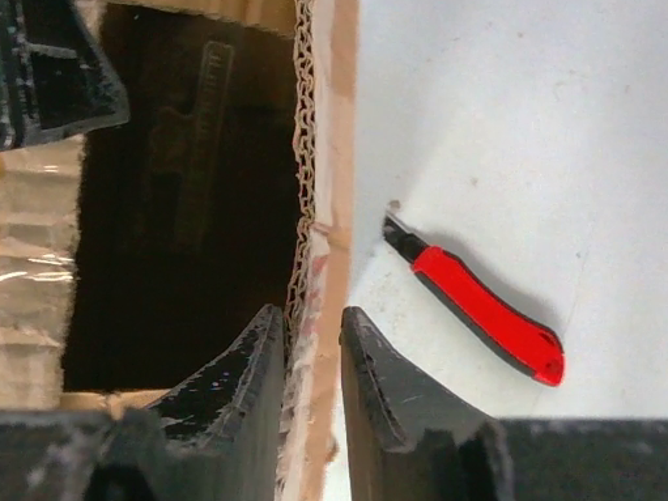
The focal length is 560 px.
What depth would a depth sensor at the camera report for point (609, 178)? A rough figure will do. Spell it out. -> Nineteen inches
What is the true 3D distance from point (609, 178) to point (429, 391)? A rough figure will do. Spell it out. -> Eighteen inches
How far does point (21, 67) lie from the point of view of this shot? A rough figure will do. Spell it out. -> Five inches
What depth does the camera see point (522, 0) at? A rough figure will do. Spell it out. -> Nineteen inches
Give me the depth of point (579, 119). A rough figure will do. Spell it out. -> Nineteen inches
